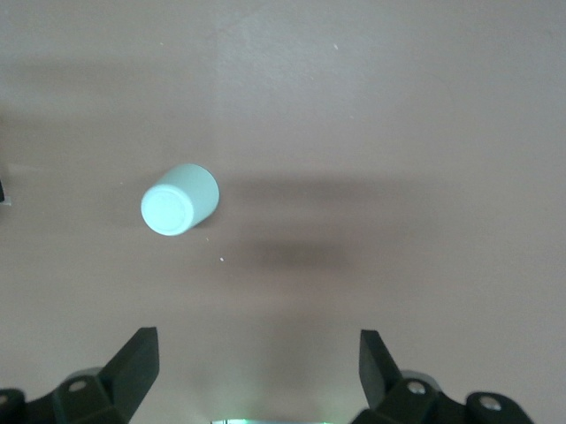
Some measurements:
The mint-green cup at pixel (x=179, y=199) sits 0.223 meters from the gripper's fingertips.
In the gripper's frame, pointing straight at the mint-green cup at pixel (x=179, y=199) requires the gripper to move up.
